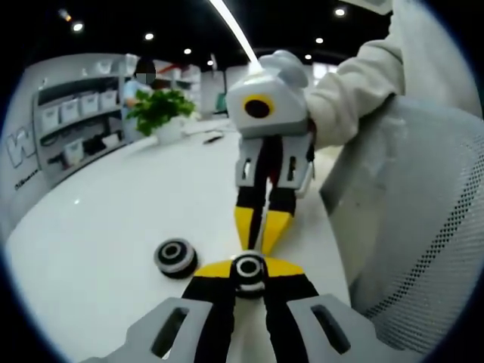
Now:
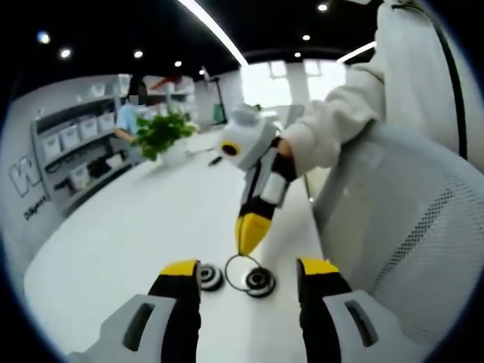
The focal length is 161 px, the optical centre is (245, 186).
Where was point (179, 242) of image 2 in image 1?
[154, 214]
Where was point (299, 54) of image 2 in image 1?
[309, 57]
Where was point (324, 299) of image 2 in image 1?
on the gripper
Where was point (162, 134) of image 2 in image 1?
[160, 108]
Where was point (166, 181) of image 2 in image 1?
[157, 156]
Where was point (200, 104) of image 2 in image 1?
[204, 94]
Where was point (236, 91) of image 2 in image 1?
hidden
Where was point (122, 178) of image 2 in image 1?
[113, 154]
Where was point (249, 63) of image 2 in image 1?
[258, 59]
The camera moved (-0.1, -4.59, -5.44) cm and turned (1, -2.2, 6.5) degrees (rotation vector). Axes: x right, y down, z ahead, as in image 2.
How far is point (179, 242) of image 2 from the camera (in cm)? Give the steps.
Same point in image 1: (154, 214)
Lens distortion: too large to triangulate
Depth by eye ≈ 28.5 cm
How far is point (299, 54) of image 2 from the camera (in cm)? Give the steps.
Same point in image 1: (309, 57)
Lens distortion: too large to triangulate
Depth by eye ≈ 349.3 cm
